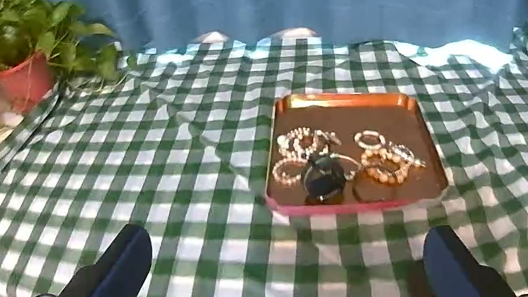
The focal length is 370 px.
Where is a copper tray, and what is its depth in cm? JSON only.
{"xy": [394, 116], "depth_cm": 62.1}
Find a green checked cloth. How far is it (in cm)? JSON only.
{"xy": [246, 287], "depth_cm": 39.1}
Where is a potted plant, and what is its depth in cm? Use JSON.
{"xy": [16, 41], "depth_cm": 59.2}
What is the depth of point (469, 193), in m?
0.460
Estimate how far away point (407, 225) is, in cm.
43.8
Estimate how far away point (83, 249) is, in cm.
43.5
